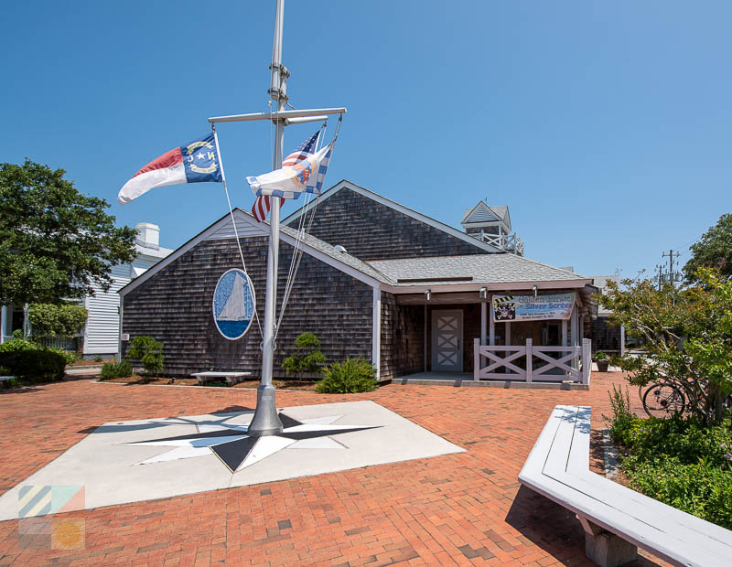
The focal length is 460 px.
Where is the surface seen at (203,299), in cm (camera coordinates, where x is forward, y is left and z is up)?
(1512, 533, -53)

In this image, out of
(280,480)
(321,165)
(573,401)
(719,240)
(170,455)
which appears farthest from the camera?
(719,240)

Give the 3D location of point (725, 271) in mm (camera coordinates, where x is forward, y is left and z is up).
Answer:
(36875, -28749, 989)

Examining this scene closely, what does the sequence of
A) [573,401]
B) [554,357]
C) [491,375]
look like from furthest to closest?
[554,357], [491,375], [573,401]

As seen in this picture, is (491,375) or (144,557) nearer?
(144,557)

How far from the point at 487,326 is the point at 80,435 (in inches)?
466

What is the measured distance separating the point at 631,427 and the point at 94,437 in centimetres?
773

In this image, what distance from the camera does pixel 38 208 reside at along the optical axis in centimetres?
1548

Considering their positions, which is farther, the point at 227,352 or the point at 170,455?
the point at 227,352

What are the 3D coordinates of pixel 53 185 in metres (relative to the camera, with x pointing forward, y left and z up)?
(15.70, 10.65, 3.35)

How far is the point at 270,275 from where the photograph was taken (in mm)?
7086

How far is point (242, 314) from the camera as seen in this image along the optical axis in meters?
14.5

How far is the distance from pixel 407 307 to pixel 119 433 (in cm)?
991

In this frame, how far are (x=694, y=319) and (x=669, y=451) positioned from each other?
171 cm

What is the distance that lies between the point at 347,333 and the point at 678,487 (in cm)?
1006

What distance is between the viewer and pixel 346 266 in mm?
13727

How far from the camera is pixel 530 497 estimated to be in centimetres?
451

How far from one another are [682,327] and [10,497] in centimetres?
786

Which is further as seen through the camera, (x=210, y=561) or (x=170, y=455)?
(x=170, y=455)

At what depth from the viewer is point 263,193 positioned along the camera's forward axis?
6328 millimetres

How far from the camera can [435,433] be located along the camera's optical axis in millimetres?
7129

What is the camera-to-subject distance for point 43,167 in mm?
15766

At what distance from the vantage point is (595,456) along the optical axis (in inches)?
226
